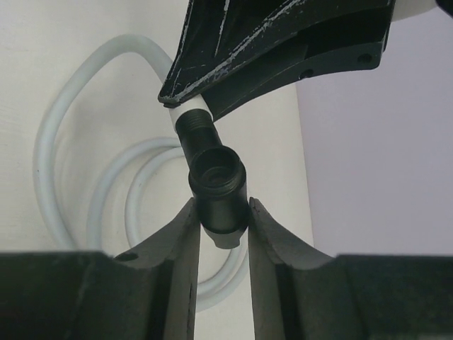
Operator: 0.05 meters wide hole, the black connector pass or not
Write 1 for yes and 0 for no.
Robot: 1
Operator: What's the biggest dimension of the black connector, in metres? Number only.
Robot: 0.077
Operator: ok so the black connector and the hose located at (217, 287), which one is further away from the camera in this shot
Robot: hose
